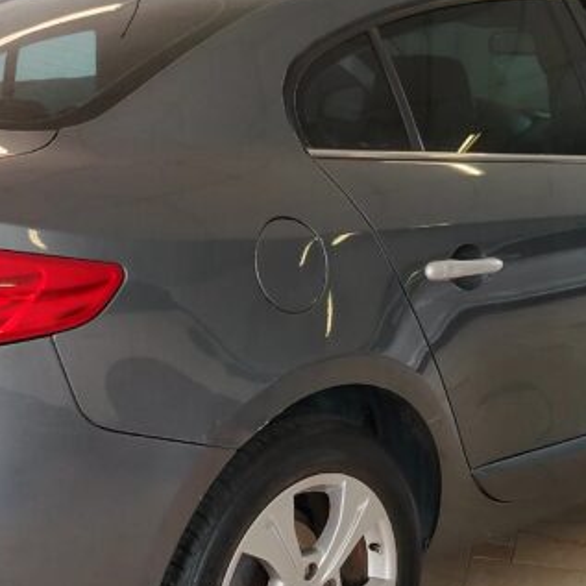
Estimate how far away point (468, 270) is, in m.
2.436
